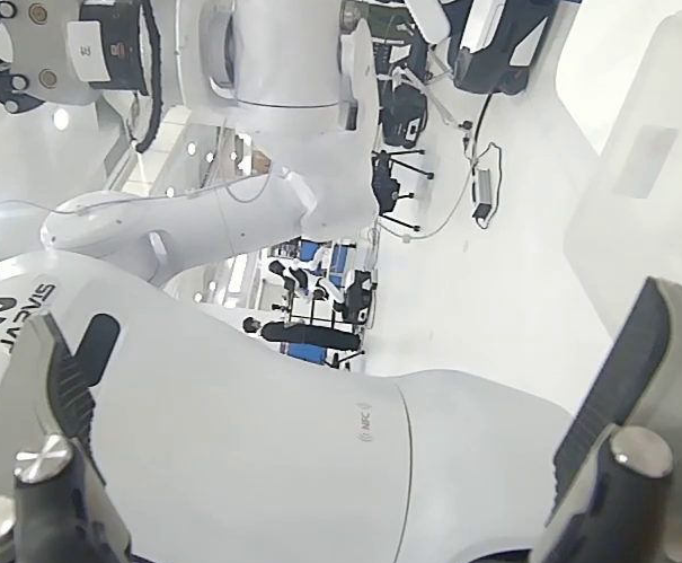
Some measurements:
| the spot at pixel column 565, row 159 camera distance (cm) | 198.7 |
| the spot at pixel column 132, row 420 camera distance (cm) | 39.5 |
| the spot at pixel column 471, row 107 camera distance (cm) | 294.0 |
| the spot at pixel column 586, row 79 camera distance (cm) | 63.3 |
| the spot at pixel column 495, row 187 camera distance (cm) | 257.2 |
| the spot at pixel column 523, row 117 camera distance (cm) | 237.2 |
